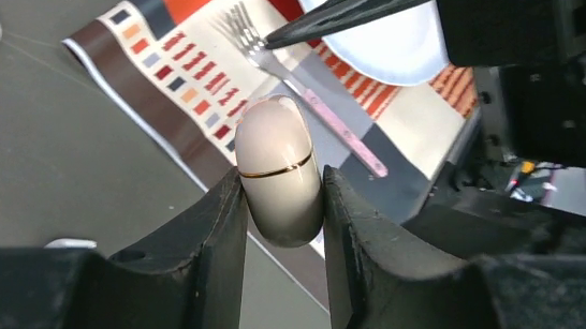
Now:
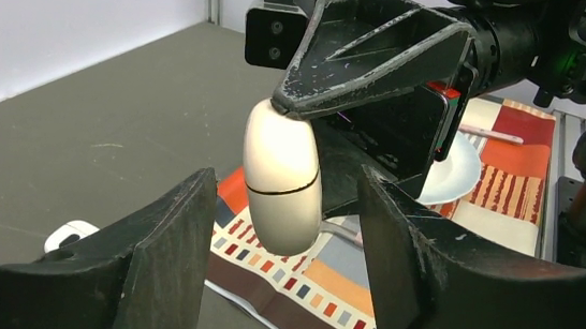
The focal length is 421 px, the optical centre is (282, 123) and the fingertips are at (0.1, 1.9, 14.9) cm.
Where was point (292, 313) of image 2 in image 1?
[218, 167]
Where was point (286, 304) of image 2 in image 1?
[213, 156]
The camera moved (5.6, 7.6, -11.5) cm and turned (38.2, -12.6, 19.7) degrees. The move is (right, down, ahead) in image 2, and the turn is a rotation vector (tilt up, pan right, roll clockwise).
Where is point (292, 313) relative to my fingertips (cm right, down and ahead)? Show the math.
Same point in image 1: (218, 167)
Lens distortion: small
Corrected for the turn = (218, 167) rotated by (-38.2, 12.6, -19.7) degrees = (396, 536)
Shift in y = 536 - 313 = 223 px
Pixels from centre = 536 - 123 = 413 px
Depth = (focal length * move down - pixels from centre * move ahead) / shift = (421 * 7.6 - 413 * (-11.5)) / 223 = (3199.6 - (-4749.5)) / 223 = 7949.1 / 223 = 35.6 cm
Right of the camera = (x - centre x) * depth / focal length = (292 - 282) * 35.6 / 421 = 0.8 cm
Down from the camera = (y - centre y) * depth / focal length = (313 - 123) * 35.6 / 421 = 16.1 cm
From the fingertips = (right, down, depth) - fingertips = (0.8, 16.1, 35.6) - (0.1, 1.9, 14.9) = (0.7, 14.2, 20.7) cm
Between the fingers? no
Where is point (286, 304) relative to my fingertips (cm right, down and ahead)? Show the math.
Same point in image 1: (213, 156)
Lens distortion: small
Corrected for the turn = (213, 156) rotated by (-38.2, 12.6, -19.7) degrees = (383, 517)
Shift in y = 517 - 304 = 213 px
Pixels from centre = 517 - 123 = 394 px
Depth = (focal length * move down - pixels from centre * move ahead) / shift = (421 * 7.6 - 394 * (-11.5)) / 213 = (3199.6 - (-4531)) / 213 = 7730.6 / 213 = 36.3 cm
Right of the camera = (x - centre x) * depth / focal length = (286 - 282) * 36.3 / 421 = 0.3 cm
Down from the camera = (y - centre y) * depth / focal length = (304 - 123) * 36.3 / 421 = 15.6 cm
From the fingertips = (right, down, depth) - fingertips = (0.3, 15.6, 36.3) - (0.1, 1.9, 14.9) = (0.2, 13.7, 21.4) cm
Between the fingers? no
